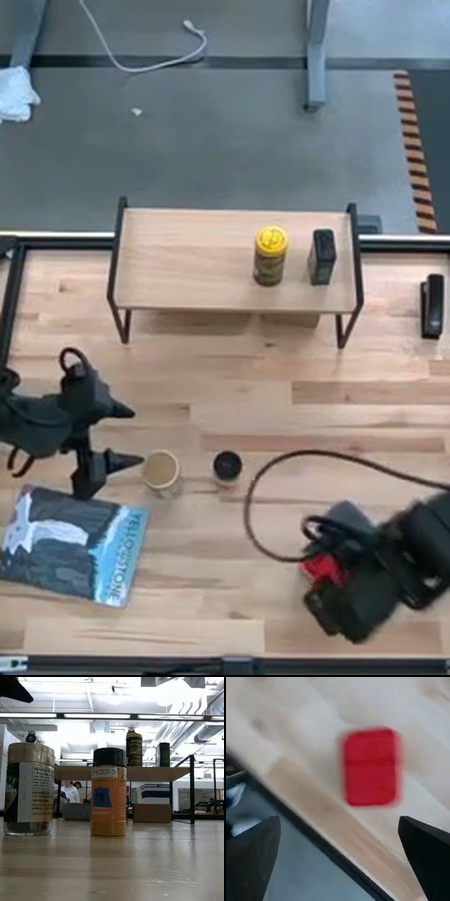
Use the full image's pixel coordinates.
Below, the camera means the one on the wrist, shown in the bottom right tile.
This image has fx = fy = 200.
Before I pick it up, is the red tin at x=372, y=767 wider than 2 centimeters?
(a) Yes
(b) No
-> a
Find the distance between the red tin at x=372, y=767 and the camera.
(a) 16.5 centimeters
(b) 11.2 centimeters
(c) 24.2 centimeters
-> a
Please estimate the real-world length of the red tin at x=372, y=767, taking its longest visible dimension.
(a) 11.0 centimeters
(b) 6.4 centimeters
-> b
